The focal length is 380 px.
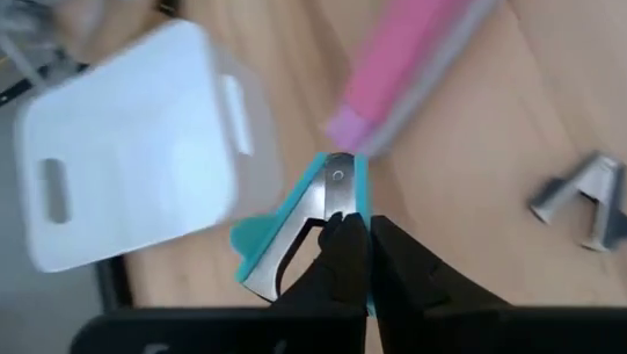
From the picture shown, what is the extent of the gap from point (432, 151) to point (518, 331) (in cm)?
23.5

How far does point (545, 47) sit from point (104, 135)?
14.59 inches

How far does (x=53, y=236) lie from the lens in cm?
31.3

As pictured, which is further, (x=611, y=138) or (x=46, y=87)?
(x=46, y=87)

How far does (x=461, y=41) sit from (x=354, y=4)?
0.300 ft

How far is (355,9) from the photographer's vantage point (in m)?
0.288

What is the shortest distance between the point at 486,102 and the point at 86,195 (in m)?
0.341

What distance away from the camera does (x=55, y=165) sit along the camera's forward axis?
1.095ft

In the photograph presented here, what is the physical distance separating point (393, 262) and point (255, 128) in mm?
217

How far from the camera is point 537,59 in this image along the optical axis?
0.766ft

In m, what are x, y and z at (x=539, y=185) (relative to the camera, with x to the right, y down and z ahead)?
(0.144, 0.005, 0.229)

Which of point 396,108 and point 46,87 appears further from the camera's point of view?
point 46,87

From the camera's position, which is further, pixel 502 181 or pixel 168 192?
pixel 168 192

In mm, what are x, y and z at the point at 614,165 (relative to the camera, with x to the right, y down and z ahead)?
(172, -7, 203)

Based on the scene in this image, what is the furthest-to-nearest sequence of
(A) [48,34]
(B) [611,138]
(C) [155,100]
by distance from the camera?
(A) [48,34], (C) [155,100], (B) [611,138]

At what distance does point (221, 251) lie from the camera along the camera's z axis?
0.328 metres

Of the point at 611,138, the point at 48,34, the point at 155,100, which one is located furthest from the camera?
the point at 48,34

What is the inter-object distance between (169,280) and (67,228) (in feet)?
0.309

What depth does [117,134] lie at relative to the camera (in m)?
0.362

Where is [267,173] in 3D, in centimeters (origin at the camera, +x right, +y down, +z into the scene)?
(-3.4, -0.3, 27.8)

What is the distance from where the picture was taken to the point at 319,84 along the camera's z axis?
29.8cm

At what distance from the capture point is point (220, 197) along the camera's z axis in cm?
32.2

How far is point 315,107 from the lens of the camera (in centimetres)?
29.8
